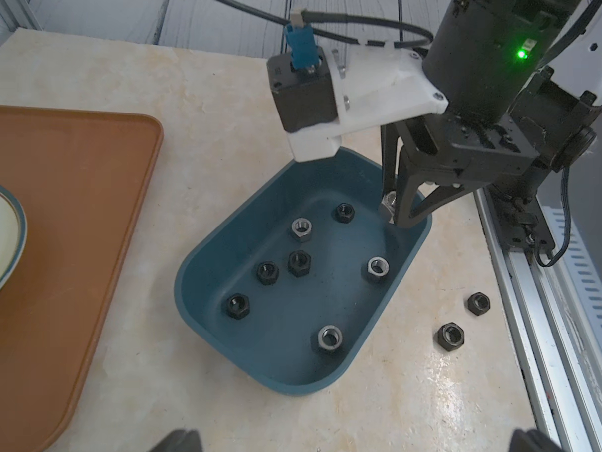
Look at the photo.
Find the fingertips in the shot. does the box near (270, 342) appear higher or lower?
The box near (270, 342) is higher in the shot.
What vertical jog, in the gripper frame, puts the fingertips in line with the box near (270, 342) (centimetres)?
It's 12.9 centimetres down.
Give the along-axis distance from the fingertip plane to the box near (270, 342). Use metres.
Estimated 0.184 metres.
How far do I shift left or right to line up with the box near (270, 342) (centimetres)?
7.1 centimetres left, more or less.
